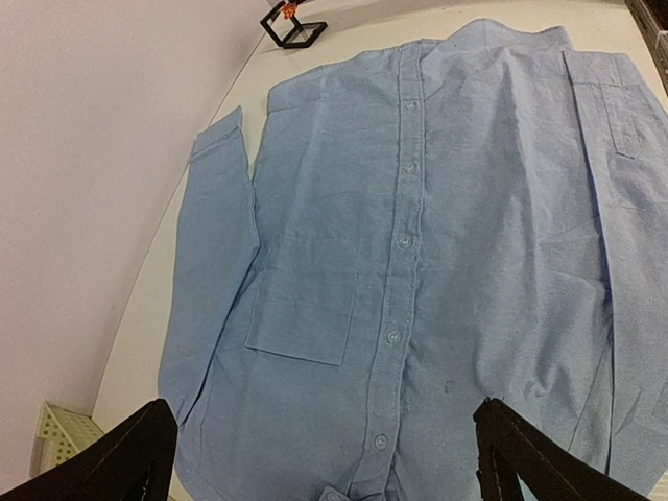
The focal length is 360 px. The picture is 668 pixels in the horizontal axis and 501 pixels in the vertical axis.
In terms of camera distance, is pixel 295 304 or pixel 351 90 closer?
pixel 295 304

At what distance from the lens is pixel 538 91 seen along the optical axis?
320 millimetres

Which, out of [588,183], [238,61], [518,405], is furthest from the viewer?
[238,61]

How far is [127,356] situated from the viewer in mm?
453

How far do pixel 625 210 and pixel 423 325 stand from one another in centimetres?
20.7

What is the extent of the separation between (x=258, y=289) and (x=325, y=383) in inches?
5.11

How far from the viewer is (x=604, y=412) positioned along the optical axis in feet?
0.593

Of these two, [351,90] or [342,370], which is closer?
[342,370]

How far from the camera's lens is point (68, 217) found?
1.413ft

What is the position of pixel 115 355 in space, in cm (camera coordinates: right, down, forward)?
(-32.4, 17.3, 46.9)

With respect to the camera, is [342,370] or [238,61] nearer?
[342,370]

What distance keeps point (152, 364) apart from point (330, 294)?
274 mm

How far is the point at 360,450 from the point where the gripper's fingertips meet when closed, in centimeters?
20.2

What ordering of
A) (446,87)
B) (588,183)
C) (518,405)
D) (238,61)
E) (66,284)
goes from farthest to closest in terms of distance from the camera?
(238,61)
(66,284)
(446,87)
(588,183)
(518,405)

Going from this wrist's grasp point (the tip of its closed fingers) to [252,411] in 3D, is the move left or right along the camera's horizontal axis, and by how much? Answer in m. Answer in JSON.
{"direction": "left", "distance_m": 0.070}

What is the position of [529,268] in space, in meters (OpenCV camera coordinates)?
(0.159, 0.019, 0.243)

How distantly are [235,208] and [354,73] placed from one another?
9.90 inches

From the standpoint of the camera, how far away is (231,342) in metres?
0.365

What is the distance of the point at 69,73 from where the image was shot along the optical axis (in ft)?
1.288

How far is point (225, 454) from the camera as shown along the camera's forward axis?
0.308m

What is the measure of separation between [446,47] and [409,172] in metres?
0.201

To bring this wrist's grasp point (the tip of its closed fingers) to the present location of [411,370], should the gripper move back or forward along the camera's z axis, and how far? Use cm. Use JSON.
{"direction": "forward", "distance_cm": 17.5}

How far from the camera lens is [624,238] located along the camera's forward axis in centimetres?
21.8

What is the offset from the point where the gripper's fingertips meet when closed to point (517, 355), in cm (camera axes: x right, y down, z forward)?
(13.7, 2.6, 12.4)

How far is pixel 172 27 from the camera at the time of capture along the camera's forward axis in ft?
1.743

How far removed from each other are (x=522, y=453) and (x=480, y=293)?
0.204 meters

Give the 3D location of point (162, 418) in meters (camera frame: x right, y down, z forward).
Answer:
(-0.048, 0.051, 0.089)
